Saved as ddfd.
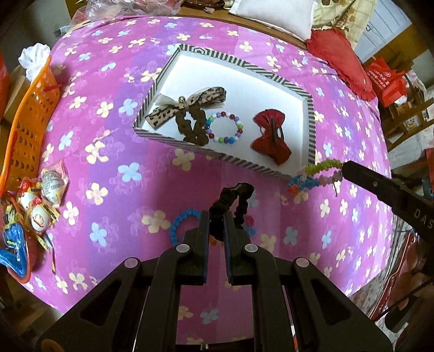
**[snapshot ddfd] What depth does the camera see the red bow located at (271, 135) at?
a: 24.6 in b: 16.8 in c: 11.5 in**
c

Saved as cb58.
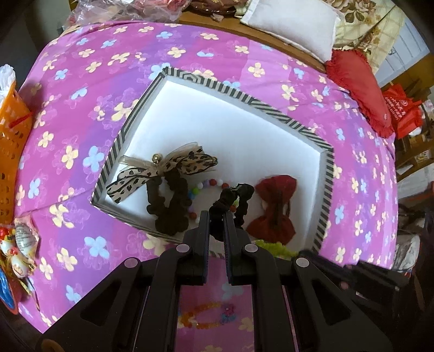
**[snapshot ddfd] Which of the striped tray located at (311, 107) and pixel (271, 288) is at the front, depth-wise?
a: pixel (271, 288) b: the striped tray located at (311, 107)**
a

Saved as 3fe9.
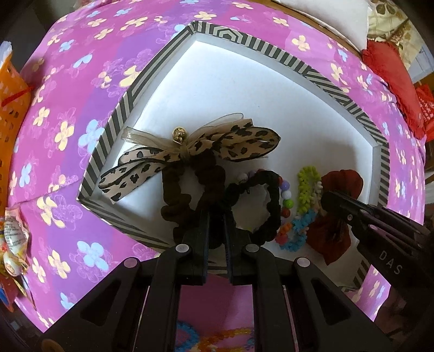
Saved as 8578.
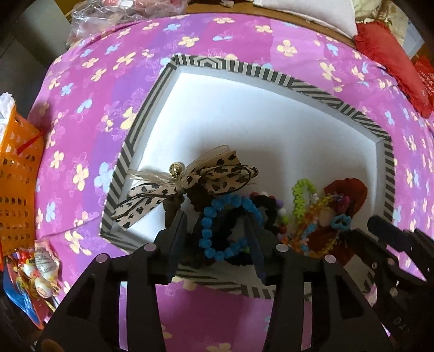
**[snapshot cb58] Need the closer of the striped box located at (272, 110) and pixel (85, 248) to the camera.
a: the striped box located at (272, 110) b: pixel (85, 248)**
b

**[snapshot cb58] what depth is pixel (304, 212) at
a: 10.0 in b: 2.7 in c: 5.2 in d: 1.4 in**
a

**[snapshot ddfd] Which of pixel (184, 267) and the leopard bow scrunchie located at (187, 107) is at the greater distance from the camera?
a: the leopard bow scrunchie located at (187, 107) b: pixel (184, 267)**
a

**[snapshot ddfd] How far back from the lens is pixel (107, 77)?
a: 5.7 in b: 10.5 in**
b

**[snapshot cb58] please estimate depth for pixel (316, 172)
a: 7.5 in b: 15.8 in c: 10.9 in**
c

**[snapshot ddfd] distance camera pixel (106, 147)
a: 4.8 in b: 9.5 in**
b

